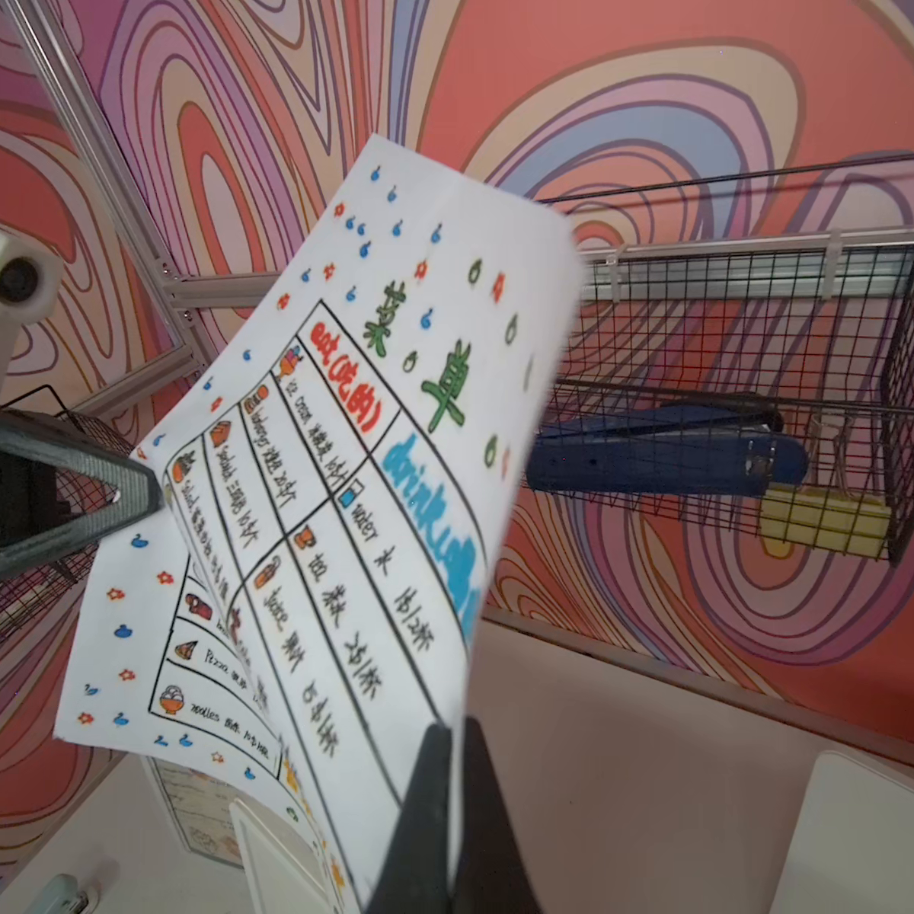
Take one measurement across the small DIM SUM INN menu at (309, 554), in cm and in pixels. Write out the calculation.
True size: about 26.6 cm
Opposite edges: (227, 782), (449, 169)
Apparent size = sqrt((449 - 227)^2 + (782 - 169)^2) = 652 px
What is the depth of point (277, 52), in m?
0.482
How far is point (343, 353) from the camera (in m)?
0.183
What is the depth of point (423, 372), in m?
0.150
